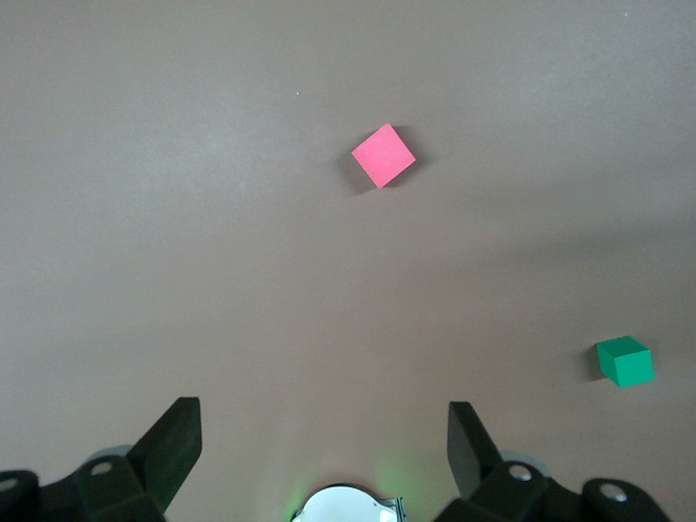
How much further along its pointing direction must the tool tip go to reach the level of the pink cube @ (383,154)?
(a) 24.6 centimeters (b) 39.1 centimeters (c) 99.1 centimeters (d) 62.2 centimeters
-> b
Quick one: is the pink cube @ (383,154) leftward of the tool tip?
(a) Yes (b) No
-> b
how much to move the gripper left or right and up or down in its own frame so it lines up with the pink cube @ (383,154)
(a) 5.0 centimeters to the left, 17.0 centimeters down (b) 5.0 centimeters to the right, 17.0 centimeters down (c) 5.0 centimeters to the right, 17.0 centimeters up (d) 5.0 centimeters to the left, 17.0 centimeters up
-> c
